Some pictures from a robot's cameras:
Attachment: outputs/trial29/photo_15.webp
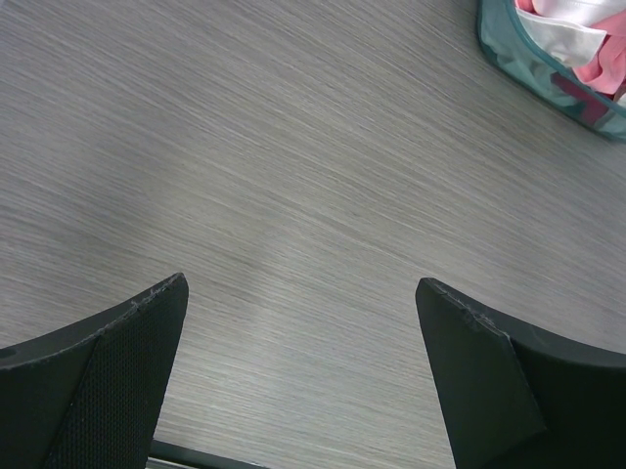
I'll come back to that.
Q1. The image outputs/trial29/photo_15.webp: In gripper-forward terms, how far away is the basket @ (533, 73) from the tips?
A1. About 33.7 cm, forward only.

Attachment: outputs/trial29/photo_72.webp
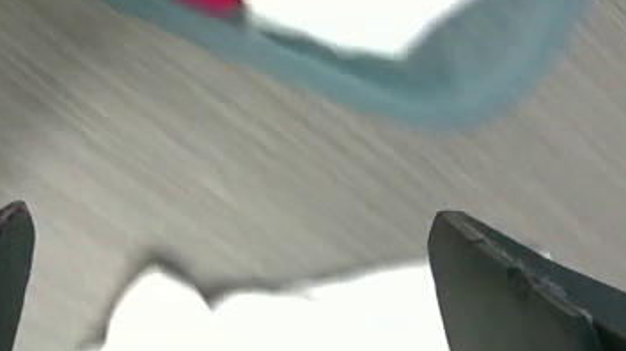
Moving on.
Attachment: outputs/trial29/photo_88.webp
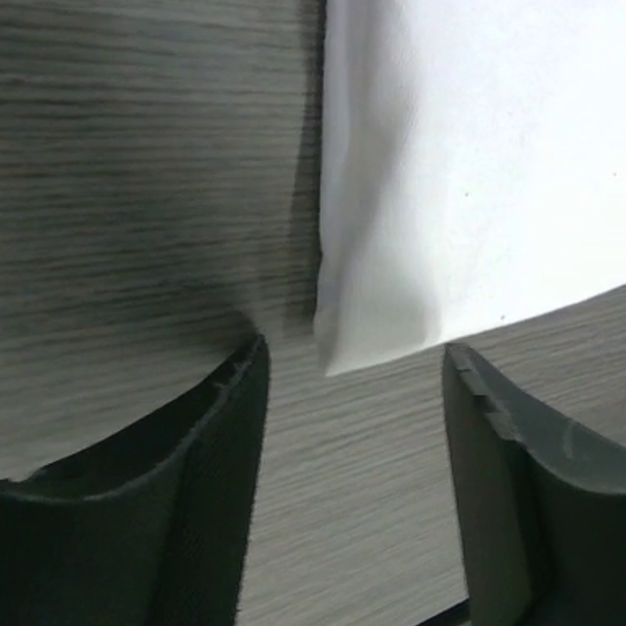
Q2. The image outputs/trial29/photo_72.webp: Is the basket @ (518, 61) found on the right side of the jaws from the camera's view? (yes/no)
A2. yes

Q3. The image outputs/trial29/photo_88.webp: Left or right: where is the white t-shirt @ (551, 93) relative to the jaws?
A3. Confirmed: right.

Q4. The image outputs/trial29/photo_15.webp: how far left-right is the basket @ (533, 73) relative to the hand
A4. About 25.7 cm to the right.

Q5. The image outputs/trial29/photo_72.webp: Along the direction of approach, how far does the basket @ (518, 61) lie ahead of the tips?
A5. It's 22.6 cm.

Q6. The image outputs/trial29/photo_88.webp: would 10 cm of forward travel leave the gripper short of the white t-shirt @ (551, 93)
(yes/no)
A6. no

